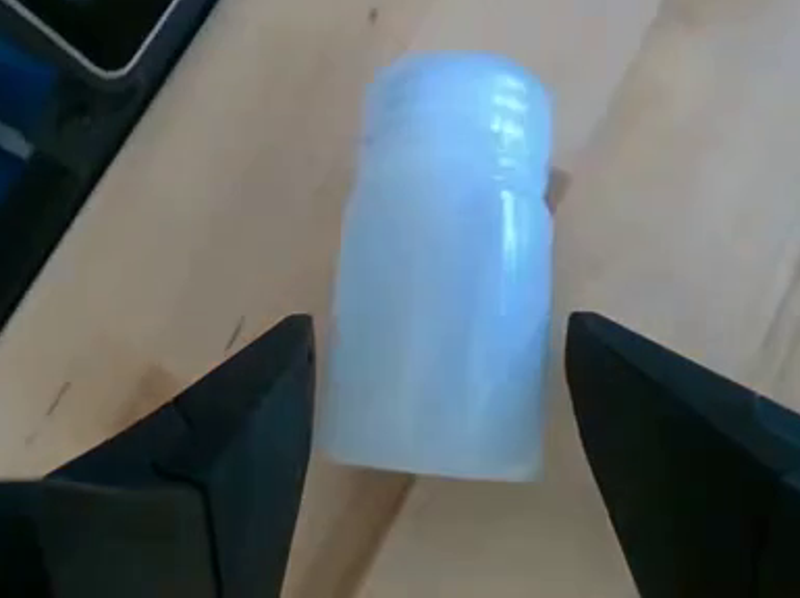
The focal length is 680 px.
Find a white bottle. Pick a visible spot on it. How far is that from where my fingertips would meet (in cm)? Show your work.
Where the fingertips would meet: pixel (451, 338), depth ≈ 10.9 cm
White bottle: pixel (437, 372), depth ≈ 9.4 cm
Forward = object depth - fingertip depth = 9.4 - 10.9 = -1.5 cm
Right of the fingertips ≈ -0.3 cm
Down from the fingertips ≈ 0.2 cm
Straight-line distance = sqrt(forward^2 + right^2 + down^2) = sqrt((-1.5)^2 + (-0.3)^2 + 0.2^2) = 1.5 cm
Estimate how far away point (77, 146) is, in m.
0.152
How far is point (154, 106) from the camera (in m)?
0.153
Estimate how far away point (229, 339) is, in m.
0.131
